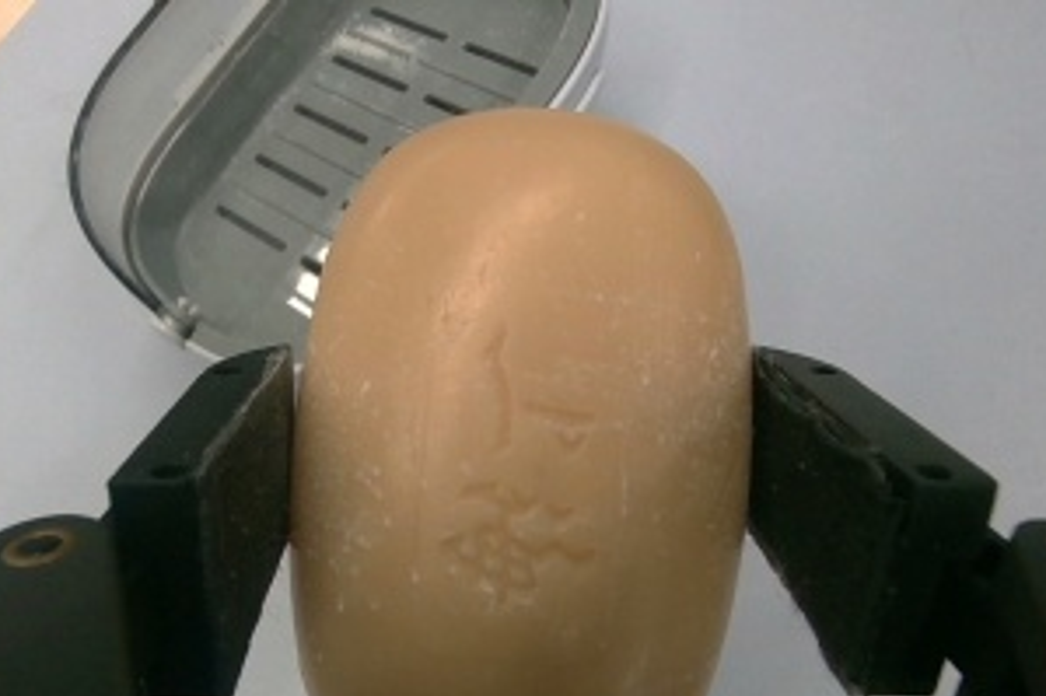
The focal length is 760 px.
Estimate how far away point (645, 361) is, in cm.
8.2
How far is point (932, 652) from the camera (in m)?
0.075
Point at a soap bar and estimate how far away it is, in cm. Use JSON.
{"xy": [523, 438], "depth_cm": 7.9}
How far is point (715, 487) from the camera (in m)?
0.087
